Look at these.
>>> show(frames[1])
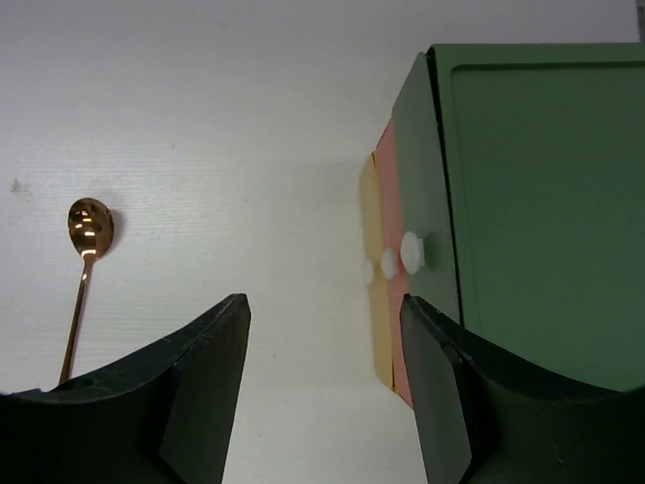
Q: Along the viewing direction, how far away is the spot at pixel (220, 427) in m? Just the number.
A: 0.112
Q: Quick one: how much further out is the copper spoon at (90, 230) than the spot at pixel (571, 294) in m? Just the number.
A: 0.170
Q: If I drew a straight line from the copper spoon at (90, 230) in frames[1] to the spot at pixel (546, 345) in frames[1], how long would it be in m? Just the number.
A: 0.341
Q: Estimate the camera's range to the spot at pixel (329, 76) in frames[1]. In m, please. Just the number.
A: 0.422
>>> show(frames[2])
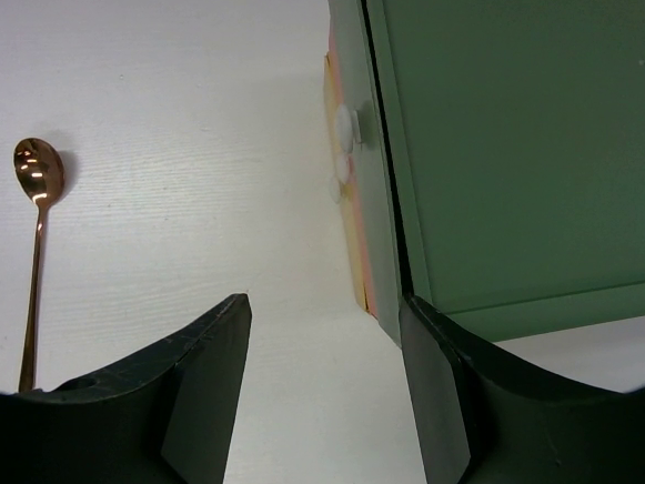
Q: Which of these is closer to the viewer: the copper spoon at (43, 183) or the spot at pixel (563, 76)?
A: spot at pixel (563, 76)
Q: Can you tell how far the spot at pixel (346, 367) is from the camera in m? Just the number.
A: 0.360
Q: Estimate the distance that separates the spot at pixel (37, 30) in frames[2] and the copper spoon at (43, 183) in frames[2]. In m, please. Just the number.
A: 0.139
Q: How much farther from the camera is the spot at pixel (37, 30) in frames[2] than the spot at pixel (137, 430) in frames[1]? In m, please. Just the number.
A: 0.304
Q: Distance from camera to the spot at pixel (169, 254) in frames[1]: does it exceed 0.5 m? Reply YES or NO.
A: NO.
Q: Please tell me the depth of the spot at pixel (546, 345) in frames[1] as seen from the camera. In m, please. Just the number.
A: 0.187
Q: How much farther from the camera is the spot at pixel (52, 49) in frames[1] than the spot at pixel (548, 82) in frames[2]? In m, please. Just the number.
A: 0.244
